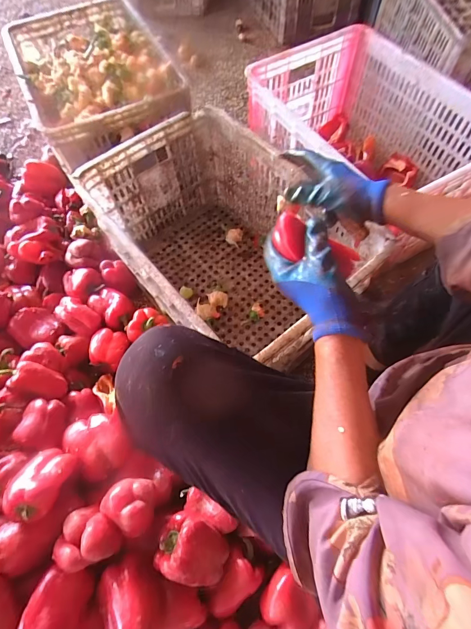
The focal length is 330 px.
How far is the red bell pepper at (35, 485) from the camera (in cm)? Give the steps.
Edges: (60, 449), (12, 520)
Physical span: about 13.6 cm
Span in pixels = sqrt((60 - 12)^2 + (520 - 449)^2) = 86 px
Depth = focal length * physical span / span in pixels = 330 * 13.6 / 86 = 52.2 cm
